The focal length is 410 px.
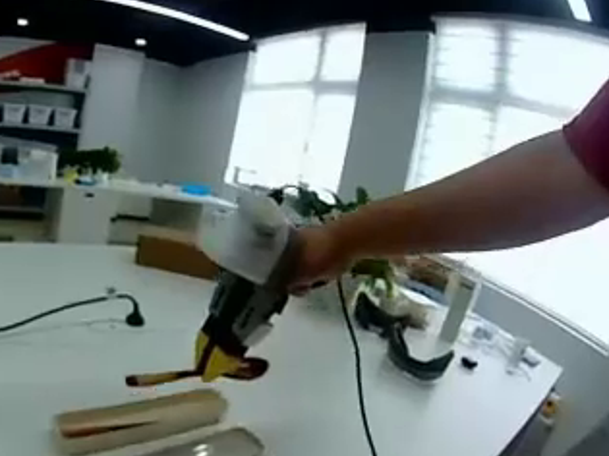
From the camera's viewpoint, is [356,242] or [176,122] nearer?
[356,242]

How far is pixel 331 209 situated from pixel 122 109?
17.313 ft

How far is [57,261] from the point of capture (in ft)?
3.023

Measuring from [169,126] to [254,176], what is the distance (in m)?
2.359

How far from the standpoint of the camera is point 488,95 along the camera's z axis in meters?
2.602

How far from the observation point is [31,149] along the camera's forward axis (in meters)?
4.548

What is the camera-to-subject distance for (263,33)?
14.860 ft

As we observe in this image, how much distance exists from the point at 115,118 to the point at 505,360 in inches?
224.97

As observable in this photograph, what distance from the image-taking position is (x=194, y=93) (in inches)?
223.76

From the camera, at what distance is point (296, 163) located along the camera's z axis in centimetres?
401.1

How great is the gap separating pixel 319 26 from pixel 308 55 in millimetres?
359

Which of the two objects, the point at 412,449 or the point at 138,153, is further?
the point at 138,153

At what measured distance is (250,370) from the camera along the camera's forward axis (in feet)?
1.447

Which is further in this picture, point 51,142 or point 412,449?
point 51,142

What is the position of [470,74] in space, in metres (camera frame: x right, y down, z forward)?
(1.284, -1.158, 2.698)

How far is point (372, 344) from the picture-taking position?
0.997m

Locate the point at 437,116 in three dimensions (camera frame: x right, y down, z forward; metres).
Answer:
(1.031, -0.851, 2.887)
